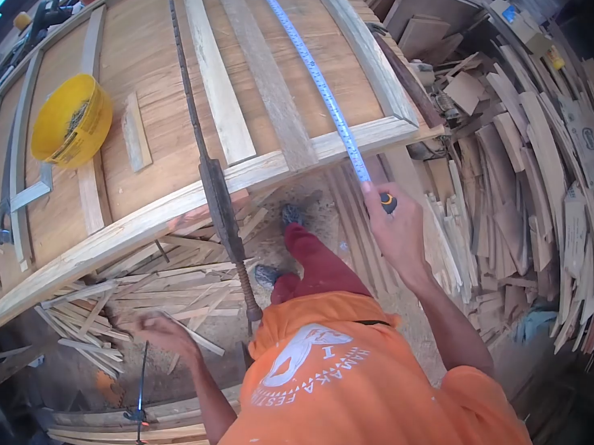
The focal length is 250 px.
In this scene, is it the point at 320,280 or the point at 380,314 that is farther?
the point at 320,280

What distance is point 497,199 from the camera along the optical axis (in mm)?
1173

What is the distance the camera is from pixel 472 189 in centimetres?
145.0

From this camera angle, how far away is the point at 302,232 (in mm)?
1247

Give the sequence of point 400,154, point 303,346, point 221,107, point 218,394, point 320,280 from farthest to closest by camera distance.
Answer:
point 400,154
point 320,280
point 218,394
point 221,107
point 303,346

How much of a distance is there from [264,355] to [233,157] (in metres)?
0.345

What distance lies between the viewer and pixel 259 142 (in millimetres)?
411

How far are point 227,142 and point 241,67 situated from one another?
0.605 ft

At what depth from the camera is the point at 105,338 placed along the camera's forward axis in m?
1.255

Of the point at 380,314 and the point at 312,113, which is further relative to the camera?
the point at 380,314

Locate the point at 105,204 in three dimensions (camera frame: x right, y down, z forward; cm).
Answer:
(-35.1, -3.7, 35.5)

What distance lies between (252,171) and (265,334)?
0.327 meters

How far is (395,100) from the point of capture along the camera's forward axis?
1.303 ft

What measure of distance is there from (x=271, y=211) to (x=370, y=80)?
1.129 meters

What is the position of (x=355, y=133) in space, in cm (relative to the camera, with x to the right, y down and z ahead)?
(9.7, -14.8, 38.7)

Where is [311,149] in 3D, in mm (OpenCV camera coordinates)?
(22, -111, 364)

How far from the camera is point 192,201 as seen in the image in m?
0.345

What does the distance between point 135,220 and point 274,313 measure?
1.118 feet

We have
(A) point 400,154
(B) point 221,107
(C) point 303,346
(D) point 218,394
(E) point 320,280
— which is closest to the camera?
(C) point 303,346

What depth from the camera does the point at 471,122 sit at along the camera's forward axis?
1324 mm

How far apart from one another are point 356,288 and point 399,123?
1.325 feet

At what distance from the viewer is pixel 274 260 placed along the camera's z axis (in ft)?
4.797

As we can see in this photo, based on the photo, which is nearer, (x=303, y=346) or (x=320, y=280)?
(x=303, y=346)
